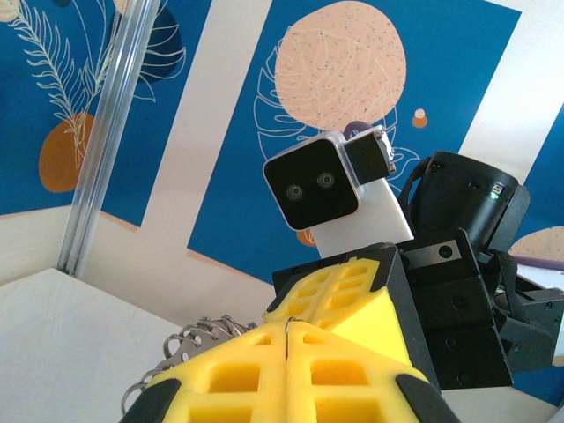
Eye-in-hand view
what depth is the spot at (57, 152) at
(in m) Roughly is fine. Around 0.62 m
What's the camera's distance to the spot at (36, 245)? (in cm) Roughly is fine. Around 66 cm
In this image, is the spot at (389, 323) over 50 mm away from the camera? Yes
